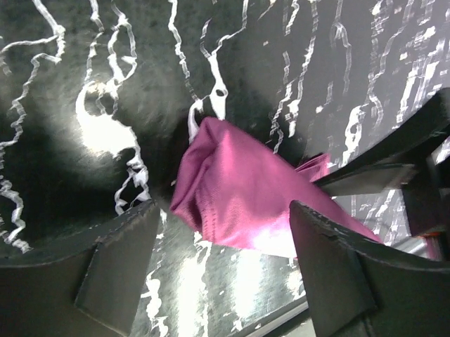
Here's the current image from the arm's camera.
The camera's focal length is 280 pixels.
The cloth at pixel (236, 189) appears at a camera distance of fifteen centimetres.
